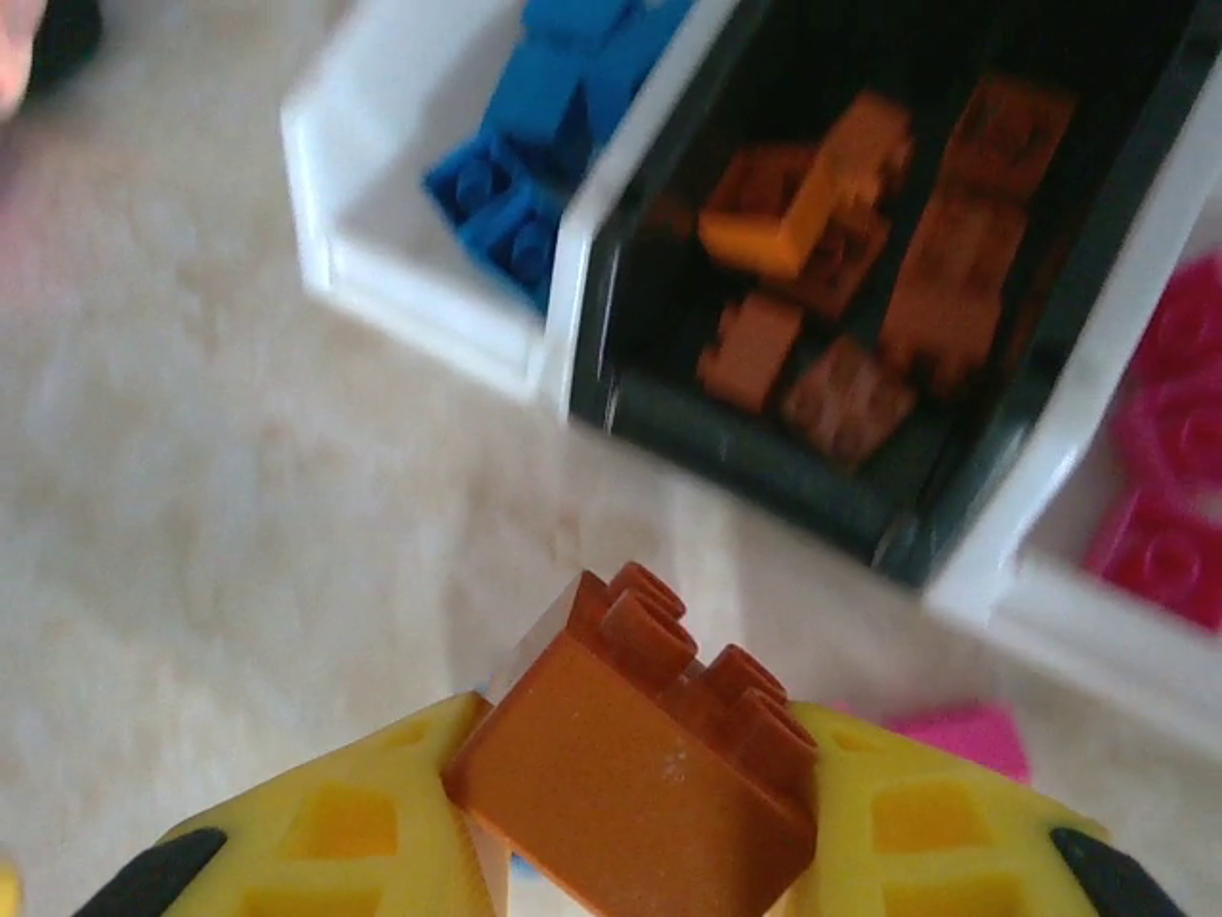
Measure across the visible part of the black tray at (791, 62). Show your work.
Real span ≈ 11.9 cm
Edges: (682, 98), (1091, 306)
Span in the image = √((1091 − 682)² + (306 − 98)²) = 459 px
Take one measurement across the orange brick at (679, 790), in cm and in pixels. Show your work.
Real span ≈ 3.1 cm
Edges: (523, 665), (791, 879)
Span in the image = √((791 − 523)² + (879 − 665)²) = 343 px
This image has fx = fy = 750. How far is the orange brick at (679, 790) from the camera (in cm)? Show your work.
Depth = focal length × real span ÷ span in the image = 750 × 3.1 ÷ 343 = 6.8 cm
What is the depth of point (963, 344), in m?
0.22
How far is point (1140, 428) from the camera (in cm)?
21.4
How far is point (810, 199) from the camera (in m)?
0.23
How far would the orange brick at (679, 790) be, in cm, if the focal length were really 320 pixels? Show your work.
Depth = focal length × real span ÷ span in the image = 320 × 3.1 ÷ 343 = 2.9 cm
